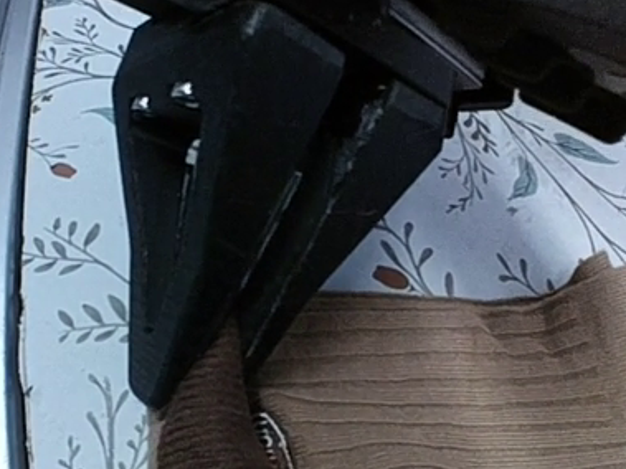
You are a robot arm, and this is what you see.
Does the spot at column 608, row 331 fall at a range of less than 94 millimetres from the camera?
No
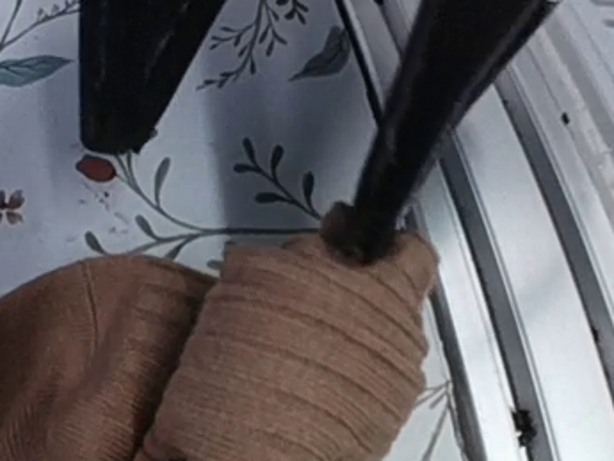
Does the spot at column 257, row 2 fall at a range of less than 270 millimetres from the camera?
Yes
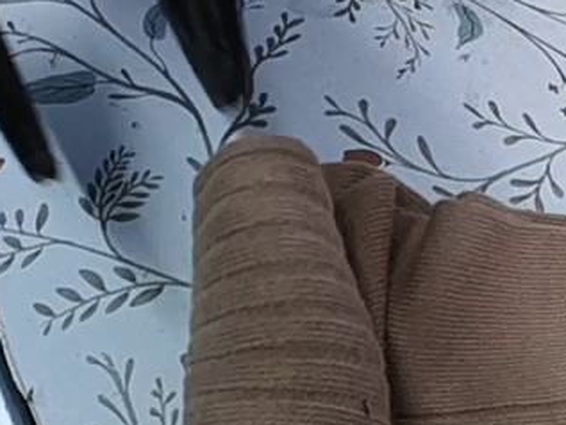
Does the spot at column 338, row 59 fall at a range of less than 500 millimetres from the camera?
Yes
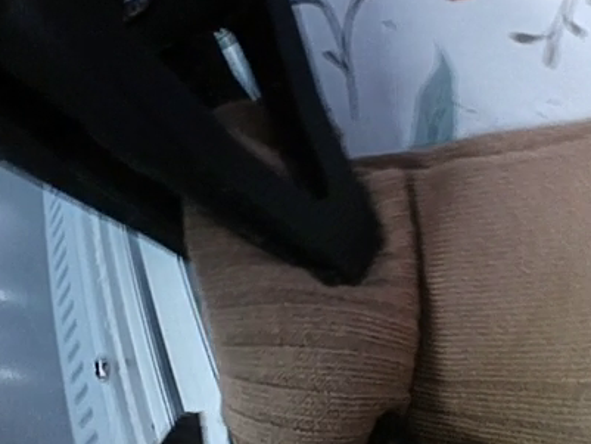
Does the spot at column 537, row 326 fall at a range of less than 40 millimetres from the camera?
No
